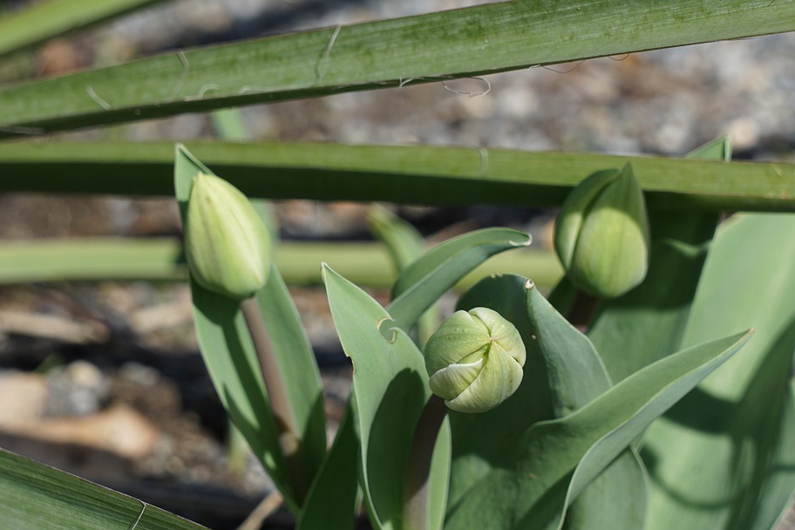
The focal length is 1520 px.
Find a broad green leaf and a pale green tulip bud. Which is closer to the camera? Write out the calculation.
Broad green leaf: at (716, 461), depth: about 44.6 cm
Pale green tulip bud: at (604, 234), depth: about 38.0 cm
Compare the depths: 38.0 < 44.6
Closer to the camera: pale green tulip bud
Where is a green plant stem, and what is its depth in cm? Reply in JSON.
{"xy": [275, 392], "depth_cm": 41.0}
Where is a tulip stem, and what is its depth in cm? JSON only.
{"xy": [419, 507], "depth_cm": 38.1}
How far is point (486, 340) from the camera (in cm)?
33.8
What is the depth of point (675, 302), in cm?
41.7
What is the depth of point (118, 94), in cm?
41.4
